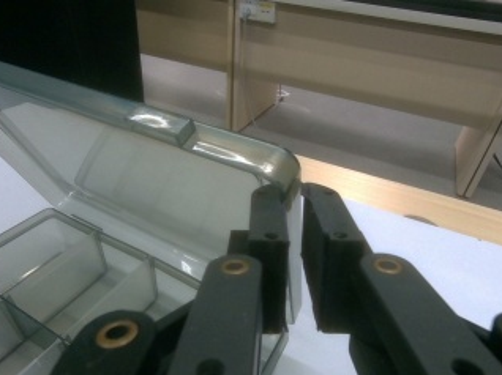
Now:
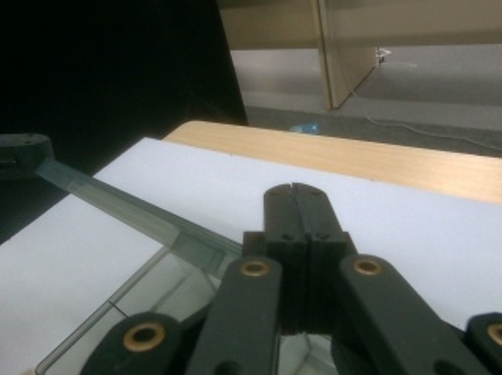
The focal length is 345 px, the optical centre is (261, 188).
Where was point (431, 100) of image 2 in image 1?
[319, 142]
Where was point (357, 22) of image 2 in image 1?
[267, 58]
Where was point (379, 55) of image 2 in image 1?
[280, 95]
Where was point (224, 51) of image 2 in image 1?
[133, 48]
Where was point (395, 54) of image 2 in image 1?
[293, 97]
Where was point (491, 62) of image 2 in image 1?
[368, 121]
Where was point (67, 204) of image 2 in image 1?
out of view
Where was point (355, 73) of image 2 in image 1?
[258, 105]
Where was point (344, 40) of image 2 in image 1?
[253, 71]
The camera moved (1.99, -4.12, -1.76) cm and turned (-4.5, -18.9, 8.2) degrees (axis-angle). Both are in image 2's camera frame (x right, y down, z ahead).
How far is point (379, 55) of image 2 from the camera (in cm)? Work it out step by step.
Match in image 1: (280, 95)
Lens distortion: small
Without the rotation = (280, 95) rotated by (4.5, 18.9, -8.2) degrees = (385, 47)
Disparity in y = 47 - 55 = -8 px, too small to triangulate
Depth ≈ 206.7 cm
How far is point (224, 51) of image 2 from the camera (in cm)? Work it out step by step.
Match in image 1: (133, 48)
Lens distortion: small
Without the rotation = (133, 48) rotated by (4.5, 18.9, -8.2) degrees = (230, 38)
Disparity in y = 38 - 51 = -13 px
Pixels from centre = 38 - 188 = -150 px
Depth = (focal length × move down - pixels from centre × move ahead) / disparity = (345 × (-4.12) - (-150) × (-1.76)) / (-13) = (-1421.4 - 264) / (-13) = -1685.4 / (-13) = 129.6 cm
